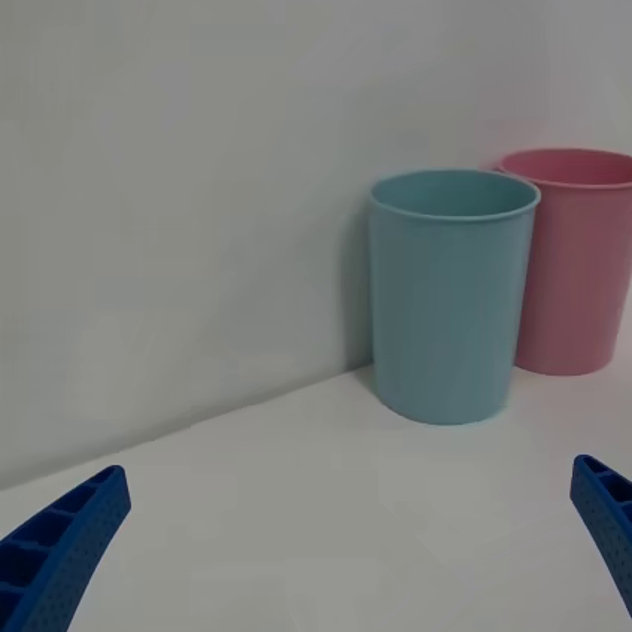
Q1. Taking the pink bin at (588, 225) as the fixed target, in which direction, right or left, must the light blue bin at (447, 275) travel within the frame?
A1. right

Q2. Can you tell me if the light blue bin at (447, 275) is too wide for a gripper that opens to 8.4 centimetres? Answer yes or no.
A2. Yes.

